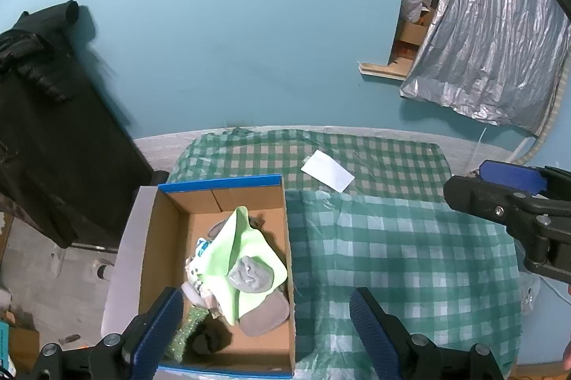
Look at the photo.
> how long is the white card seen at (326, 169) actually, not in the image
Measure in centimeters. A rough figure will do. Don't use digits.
twenty centimetres
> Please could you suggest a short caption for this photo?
A robot workspace with an open box of assorted items beside a checked cloth.
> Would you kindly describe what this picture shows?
Black robotic grippers are positioned around a work surface with a checked covering, a small white item and an open container of fabric items, against a blue wall.
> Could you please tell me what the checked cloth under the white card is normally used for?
Covering a table
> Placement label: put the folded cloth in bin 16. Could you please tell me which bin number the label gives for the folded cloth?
The label gives bin 16 for the folded cloth.
